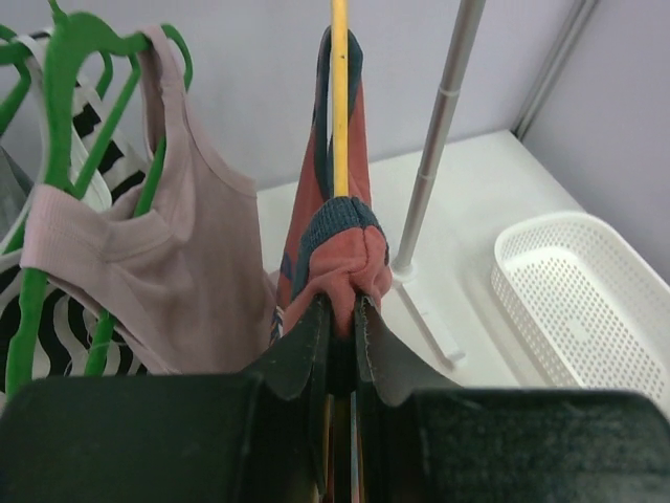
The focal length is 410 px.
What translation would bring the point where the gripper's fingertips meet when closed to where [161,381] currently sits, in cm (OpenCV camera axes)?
(-1.6, -0.8, -11.5)

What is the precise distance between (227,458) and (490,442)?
0.071 ft

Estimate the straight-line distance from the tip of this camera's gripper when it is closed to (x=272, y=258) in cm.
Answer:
58.2

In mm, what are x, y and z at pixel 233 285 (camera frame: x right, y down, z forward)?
(-128, 40, 491)

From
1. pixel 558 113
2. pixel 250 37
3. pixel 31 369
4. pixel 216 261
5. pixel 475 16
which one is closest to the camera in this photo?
pixel 31 369

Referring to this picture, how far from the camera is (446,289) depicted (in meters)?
0.707

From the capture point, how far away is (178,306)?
14.65 inches

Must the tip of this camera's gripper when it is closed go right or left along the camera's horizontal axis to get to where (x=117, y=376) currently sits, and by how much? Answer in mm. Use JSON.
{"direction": "left", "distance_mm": 20}

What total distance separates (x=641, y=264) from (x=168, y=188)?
727 millimetres

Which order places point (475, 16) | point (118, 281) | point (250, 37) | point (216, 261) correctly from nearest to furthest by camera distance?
1. point (118, 281)
2. point (475, 16)
3. point (216, 261)
4. point (250, 37)

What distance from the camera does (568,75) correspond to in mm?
841

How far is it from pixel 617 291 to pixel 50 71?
2.710 feet

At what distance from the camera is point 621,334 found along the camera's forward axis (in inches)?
26.56

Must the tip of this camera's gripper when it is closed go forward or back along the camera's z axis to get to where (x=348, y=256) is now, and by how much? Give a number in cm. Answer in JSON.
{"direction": "back", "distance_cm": 2.1}

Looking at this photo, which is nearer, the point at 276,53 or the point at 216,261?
the point at 216,261

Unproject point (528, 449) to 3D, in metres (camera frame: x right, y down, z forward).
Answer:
(0.014, 0.015, 0.030)

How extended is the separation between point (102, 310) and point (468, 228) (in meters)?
0.668

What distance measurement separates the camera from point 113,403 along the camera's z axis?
32mm

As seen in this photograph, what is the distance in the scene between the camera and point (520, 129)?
98.7 centimetres

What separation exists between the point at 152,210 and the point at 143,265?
1.82 inches

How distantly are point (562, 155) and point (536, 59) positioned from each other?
0.218 meters

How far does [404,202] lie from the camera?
816 millimetres

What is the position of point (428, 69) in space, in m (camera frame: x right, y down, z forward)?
(0.163, -0.336, 0.749)

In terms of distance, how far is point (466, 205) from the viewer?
0.825 meters

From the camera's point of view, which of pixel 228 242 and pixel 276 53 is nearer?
pixel 228 242

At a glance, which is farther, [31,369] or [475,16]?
[475,16]

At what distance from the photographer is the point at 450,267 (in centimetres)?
73.4
